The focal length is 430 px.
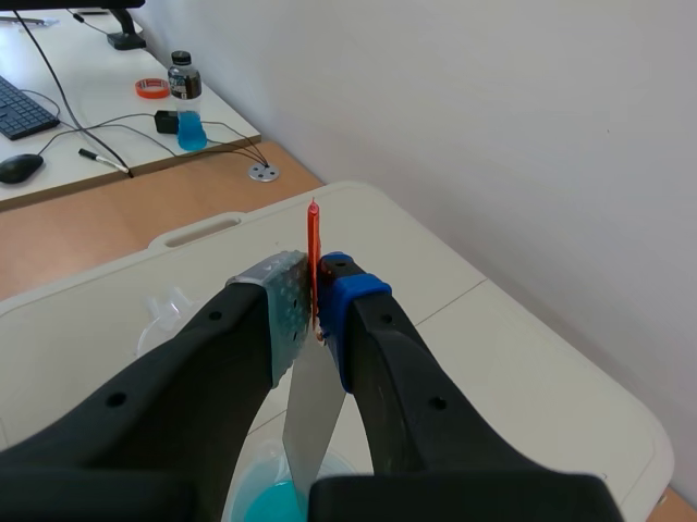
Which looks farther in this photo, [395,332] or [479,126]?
[479,126]

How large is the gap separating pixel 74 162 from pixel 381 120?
2.269ft

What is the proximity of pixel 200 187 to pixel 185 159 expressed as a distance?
11.9 centimetres

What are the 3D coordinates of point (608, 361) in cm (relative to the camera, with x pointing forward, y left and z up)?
(64.8, -39.0, -15.8)

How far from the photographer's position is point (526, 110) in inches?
23.47

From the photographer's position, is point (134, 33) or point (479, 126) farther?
point (134, 33)

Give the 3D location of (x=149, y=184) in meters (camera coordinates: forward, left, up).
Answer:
(0.946, 0.457, 0.166)

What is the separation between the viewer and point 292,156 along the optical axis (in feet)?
3.608

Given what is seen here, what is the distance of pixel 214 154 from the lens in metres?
1.060

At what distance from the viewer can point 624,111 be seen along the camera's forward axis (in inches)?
19.96

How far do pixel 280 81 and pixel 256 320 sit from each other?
102.6 centimetres

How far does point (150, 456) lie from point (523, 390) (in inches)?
18.72

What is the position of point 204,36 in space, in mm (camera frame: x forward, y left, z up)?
(1209, 431, 638)

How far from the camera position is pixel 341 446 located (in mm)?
398

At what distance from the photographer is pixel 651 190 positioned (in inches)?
20.33

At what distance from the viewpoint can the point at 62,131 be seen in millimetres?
1015

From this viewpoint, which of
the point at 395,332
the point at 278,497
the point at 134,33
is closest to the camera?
the point at 395,332

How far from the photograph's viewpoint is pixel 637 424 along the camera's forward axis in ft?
1.535

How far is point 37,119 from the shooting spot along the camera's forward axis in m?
1.012

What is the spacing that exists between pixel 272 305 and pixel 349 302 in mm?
20

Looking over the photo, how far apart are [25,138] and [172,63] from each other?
40.2cm

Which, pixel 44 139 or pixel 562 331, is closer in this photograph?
pixel 562 331

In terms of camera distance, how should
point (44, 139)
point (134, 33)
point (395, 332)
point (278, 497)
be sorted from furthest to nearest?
1. point (134, 33)
2. point (44, 139)
3. point (278, 497)
4. point (395, 332)
